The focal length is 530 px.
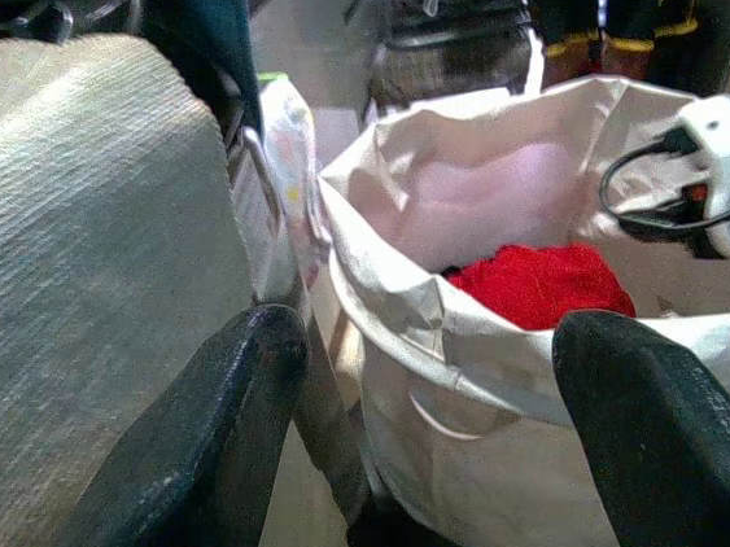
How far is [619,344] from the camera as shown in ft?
0.261

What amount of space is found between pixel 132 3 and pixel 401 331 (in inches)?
9.65

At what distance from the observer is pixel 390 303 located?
0.358 m

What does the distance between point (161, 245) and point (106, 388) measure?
1.76 inches

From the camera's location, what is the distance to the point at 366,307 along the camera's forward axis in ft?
1.278

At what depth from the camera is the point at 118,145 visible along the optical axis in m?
0.150

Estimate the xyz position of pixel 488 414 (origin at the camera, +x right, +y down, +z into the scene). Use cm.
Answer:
(8.0, 9.2, 33.5)

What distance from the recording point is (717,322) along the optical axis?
0.887 ft

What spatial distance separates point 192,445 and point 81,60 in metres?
0.144

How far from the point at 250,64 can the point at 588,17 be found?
952 mm

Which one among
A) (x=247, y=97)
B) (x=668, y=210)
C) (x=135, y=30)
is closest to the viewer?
(x=135, y=30)

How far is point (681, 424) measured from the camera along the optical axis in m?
0.062

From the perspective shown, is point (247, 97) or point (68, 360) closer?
point (68, 360)

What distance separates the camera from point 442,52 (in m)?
1.158

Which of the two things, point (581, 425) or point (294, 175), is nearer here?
point (581, 425)

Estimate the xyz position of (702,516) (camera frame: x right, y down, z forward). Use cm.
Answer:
(3.9, 2.8, 5.9)

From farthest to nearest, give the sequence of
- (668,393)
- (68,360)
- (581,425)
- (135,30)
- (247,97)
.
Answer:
(247,97), (135,30), (68,360), (581,425), (668,393)

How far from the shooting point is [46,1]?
19.5 cm

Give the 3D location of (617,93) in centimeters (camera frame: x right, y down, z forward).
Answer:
(24.0, -17.0, 48.8)

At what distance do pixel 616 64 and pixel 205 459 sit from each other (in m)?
1.116

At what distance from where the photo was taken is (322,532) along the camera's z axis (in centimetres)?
29.4

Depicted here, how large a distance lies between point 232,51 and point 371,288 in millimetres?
181
